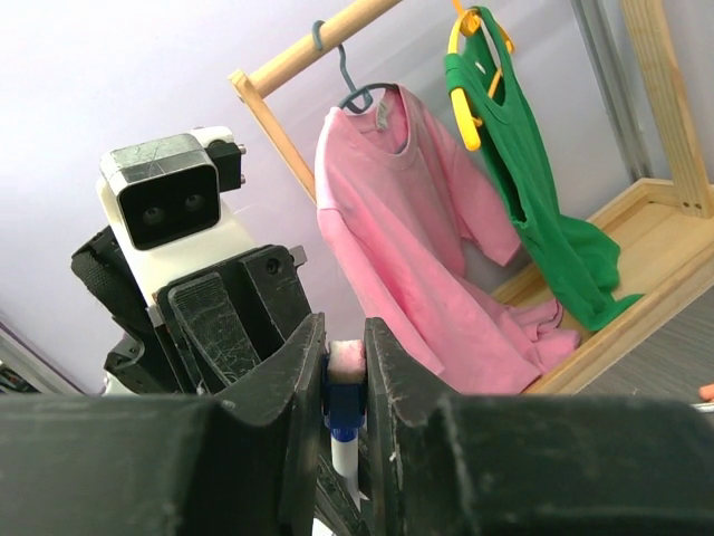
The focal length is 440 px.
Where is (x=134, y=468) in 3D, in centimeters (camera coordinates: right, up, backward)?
(-1.5, -1.4, -3.1)

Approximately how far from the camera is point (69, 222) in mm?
603

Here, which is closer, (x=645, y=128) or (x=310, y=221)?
(x=310, y=221)

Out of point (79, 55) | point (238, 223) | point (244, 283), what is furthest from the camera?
point (79, 55)

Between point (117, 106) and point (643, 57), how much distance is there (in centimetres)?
73.8

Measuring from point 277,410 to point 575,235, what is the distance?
803mm

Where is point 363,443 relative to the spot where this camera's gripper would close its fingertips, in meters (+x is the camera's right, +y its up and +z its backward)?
(0.007, -0.043, -0.007)

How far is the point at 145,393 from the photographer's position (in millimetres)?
318

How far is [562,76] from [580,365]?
1.609ft

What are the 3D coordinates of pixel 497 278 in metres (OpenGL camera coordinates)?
(0.268, -0.010, -0.803)

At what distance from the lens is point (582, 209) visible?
0.84 meters

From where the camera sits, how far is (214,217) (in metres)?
0.21

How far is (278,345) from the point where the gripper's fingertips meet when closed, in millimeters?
54

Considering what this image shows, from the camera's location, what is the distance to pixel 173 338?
193 millimetres

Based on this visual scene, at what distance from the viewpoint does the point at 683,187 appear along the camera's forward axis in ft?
2.37

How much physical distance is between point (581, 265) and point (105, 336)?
2.282ft

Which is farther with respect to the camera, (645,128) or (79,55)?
(645,128)

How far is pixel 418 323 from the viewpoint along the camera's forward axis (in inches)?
19.34

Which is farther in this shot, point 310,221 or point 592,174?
point 592,174

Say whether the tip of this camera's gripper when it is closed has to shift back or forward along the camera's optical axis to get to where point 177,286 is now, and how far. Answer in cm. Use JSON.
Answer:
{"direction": "forward", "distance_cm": 3.4}

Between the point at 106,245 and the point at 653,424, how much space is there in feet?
0.86

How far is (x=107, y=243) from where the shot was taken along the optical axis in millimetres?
240

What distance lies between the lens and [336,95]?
64.6 cm

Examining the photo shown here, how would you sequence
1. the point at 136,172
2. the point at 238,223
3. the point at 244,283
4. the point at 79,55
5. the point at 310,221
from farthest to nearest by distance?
the point at 310,221
the point at 79,55
the point at 238,223
the point at 244,283
the point at 136,172

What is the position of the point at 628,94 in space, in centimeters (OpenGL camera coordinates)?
(48.8, 31.4, -76.1)

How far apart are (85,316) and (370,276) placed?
47.4 cm

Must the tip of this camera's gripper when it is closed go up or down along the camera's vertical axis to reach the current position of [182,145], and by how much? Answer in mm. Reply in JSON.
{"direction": "up", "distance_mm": 71}
